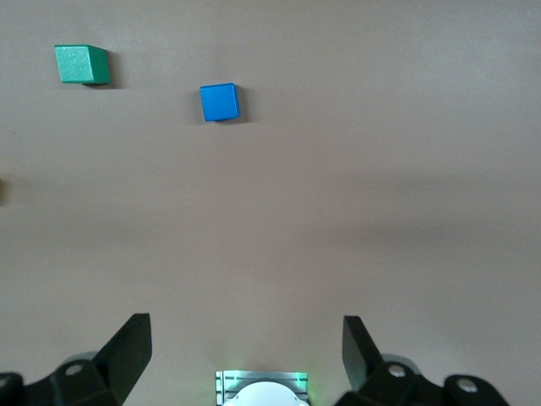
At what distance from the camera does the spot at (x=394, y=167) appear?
55.1 cm
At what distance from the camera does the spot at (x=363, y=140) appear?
53.9 cm
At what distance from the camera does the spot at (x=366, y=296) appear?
62.7 cm
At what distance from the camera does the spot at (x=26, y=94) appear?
52.0 cm
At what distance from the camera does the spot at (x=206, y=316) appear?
64.3 cm
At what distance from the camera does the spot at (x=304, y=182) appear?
56.1 cm
